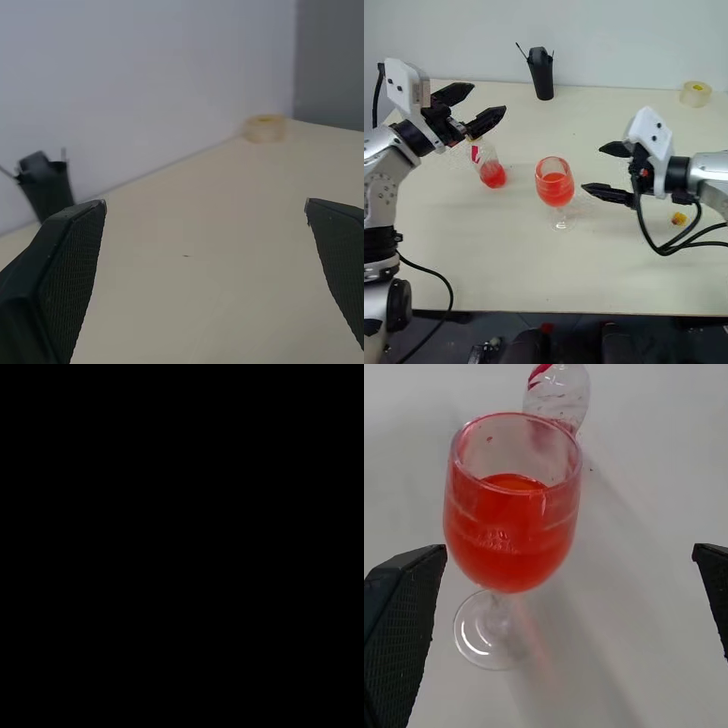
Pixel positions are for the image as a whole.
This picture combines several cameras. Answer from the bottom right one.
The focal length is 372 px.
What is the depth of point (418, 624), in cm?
8.0
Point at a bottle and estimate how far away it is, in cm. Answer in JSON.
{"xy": [559, 384], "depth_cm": 33.0}
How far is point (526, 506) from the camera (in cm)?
16.2
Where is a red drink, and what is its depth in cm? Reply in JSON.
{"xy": [508, 535], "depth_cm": 16.7}
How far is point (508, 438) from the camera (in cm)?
20.1
